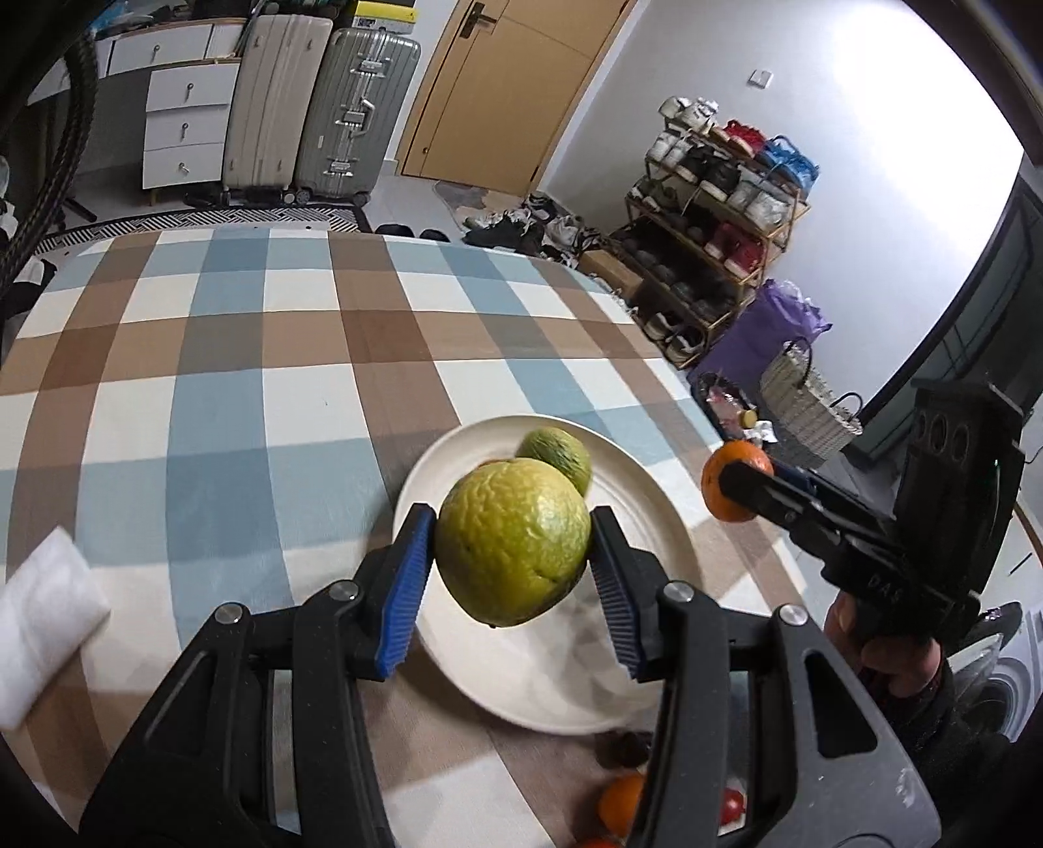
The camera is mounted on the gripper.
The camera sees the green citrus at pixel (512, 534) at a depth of 100 mm.
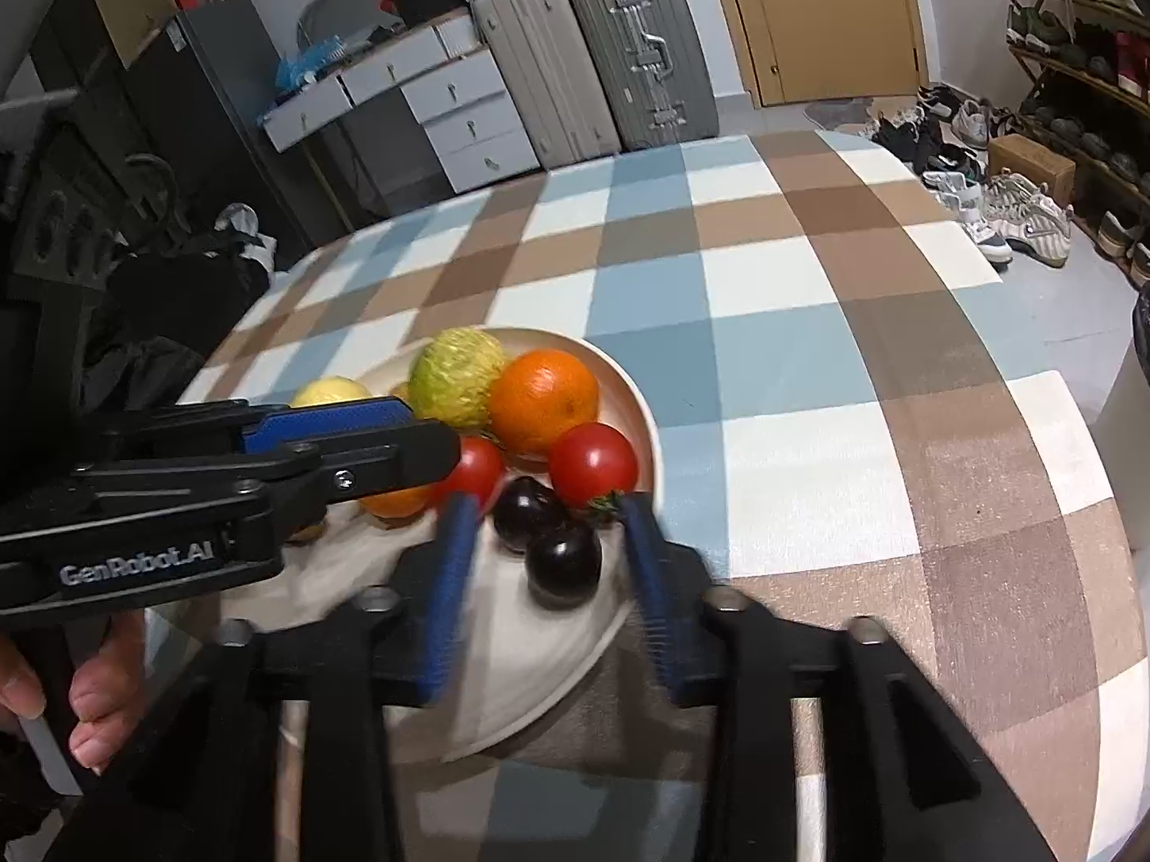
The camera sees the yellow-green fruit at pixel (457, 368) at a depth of 190 mm.
